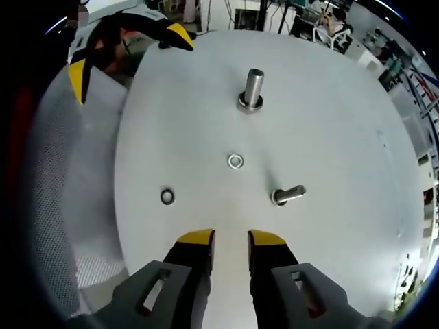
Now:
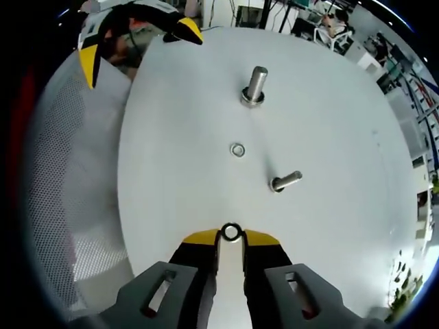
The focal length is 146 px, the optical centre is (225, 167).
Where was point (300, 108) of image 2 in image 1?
[301, 111]
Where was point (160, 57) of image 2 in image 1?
[156, 65]
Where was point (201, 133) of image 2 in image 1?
[196, 143]
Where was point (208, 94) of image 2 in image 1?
[203, 101]
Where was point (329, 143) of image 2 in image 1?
[332, 147]
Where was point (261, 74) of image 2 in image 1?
[257, 77]
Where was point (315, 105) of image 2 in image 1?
[316, 107]
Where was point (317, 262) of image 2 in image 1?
hidden
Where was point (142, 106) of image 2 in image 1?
[137, 116]
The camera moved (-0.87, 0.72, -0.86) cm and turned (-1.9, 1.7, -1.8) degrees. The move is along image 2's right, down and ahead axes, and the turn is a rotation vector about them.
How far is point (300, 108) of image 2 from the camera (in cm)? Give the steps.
Same point in image 1: (301, 111)
Lens distortion: too large to triangulate
Estimated depth ≈ 21.7 cm
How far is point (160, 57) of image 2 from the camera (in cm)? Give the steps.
Same point in image 1: (156, 65)
Lens distortion: too large to triangulate
Estimated depth ≈ 24.3 cm
